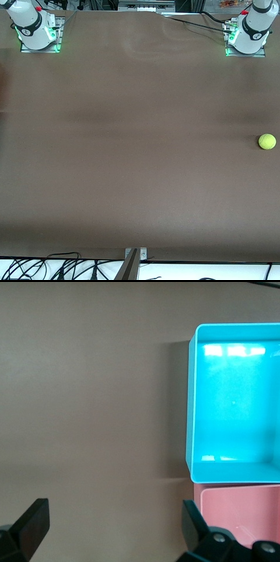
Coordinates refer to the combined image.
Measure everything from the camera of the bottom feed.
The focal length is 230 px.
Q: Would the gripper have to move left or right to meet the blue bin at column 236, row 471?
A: right
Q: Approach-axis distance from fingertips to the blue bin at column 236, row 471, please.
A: ~13.5 inches
